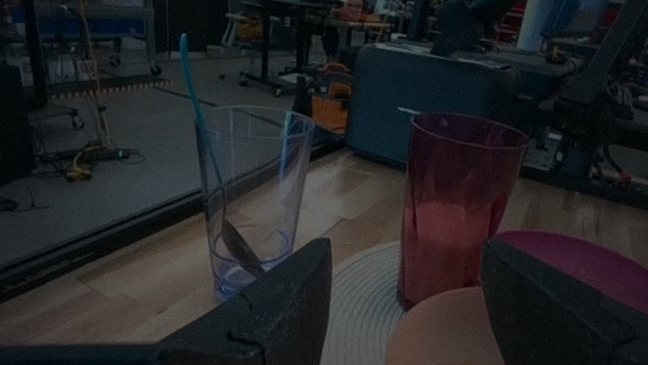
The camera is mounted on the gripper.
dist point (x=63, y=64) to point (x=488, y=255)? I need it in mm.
4079
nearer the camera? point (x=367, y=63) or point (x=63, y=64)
point (x=367, y=63)
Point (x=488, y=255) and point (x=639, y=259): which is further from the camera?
point (x=639, y=259)
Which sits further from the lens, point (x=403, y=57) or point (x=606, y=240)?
point (x=403, y=57)
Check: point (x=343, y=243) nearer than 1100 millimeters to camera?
yes
